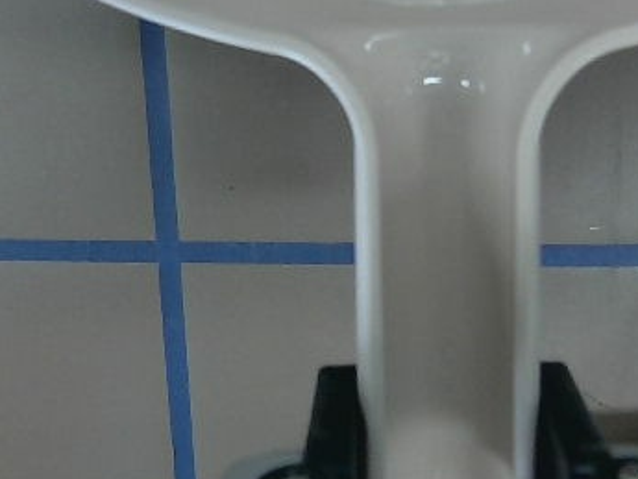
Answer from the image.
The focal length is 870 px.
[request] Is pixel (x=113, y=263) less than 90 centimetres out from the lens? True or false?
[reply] true
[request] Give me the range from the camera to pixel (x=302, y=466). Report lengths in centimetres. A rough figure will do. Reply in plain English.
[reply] Seen from the camera, pixel (x=302, y=466) lies at a depth of 12 centimetres.
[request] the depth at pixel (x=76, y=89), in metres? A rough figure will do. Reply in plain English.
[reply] The camera sees pixel (x=76, y=89) at a depth of 0.35 metres.
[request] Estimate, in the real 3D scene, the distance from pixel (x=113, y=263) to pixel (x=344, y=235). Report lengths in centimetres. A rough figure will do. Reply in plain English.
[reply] Pixel (x=113, y=263) and pixel (x=344, y=235) sit about 10 centimetres from each other.
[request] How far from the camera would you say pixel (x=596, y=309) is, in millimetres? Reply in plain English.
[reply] In this image, the depth of pixel (x=596, y=309) is roughly 365 millimetres.
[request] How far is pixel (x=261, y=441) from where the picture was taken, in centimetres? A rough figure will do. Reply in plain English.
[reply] From where the picture was taken, pixel (x=261, y=441) is about 40 centimetres away.
